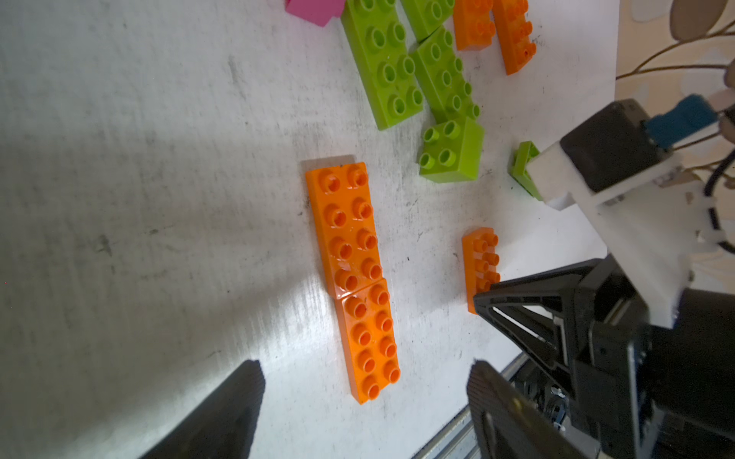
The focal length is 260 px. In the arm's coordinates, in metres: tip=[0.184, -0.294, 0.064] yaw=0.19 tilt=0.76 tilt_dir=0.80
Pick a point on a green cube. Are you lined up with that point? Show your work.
Green cube: at (449, 155)
Where the gripper would land if it went straight down: (308, 327)
Error right in the image ≈ 0.078 m
Error up in the image ≈ 0.088 m
Image right, in the arm's axes = (cos(yaw), sin(yaw)) = (cos(0.19), sin(0.19)) = (0.982, 0.189)
Image up, in the arm's axes = (-sin(yaw), cos(yaw)) = (-0.189, 0.982)
Move = error right × image right + error up × image up = 0.078 × (0.982, 0.189) + 0.088 × (-0.189, 0.982) = (0.060, 0.101) m
Target = tip + move = (0.184, -0.294) + (0.060, 0.101) = (0.244, -0.193) m
Length of the move = √(0.060² + 0.101²) = 0.117 m
Lined up (within 0.02 m)? 0.117 ≥ 0.02, so no
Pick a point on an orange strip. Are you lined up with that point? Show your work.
Orange strip: at (353, 277)
Where the gripper would land if it went straight down: (308, 327)
Error right in the image ≈ 0.019 m
Error up in the image ≈ 0.024 m
Image right, in the arm's axes = (cos(yaw), sin(yaw)) = (cos(0.19), sin(0.19)) = (0.982, 0.189)
Image up, in the arm's axes = (-sin(yaw), cos(yaw)) = (-0.189, 0.982)
Move = error right × image right + error up × image up = 0.019 × (0.982, 0.189) + 0.024 × (-0.189, 0.982) = (0.014, 0.027) m
Target = tip + move = (0.184, -0.294) + (0.014, 0.027) = (0.198, -0.267) m
Length of the move = √(0.014² + 0.027²) = 0.030 m
Lined up (within 0.02 m)? 0.030 ≥ 0.02, so no
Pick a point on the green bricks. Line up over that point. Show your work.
Green bricks: at (382, 63)
Where the gripper would land if it went straight down: (308, 327)
Error right in the image ≈ 0.035 m
Error up in the image ≈ 0.129 m
Image right, in the arm's axes = (cos(yaw), sin(yaw)) = (cos(0.19), sin(0.19)) = (0.982, 0.189)
Image up, in the arm's axes = (-sin(yaw), cos(yaw)) = (-0.189, 0.982)
Move = error right × image right + error up × image up = 0.035 × (0.982, 0.189) + 0.129 × (-0.189, 0.982) = (0.010, 0.133) m
Target = tip + move = (0.184, -0.294) + (0.010, 0.133) = (0.194, -0.161) m
Length of the move = √(0.010² + 0.133²) = 0.133 m
Lined up already (within 0.02 m)? 0.133 ≥ 0.02, so no
